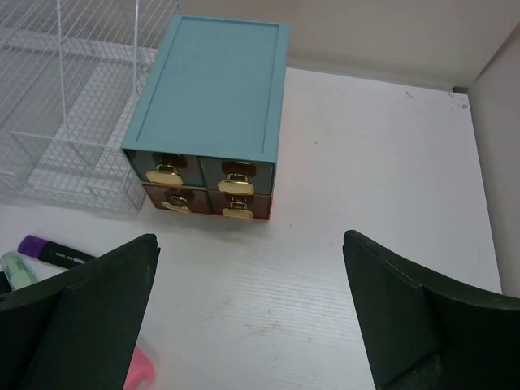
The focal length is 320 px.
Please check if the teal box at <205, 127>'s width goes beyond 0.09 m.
Yes.
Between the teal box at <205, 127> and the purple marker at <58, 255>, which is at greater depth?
The purple marker.
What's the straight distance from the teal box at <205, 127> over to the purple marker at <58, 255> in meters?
About 0.257 m.
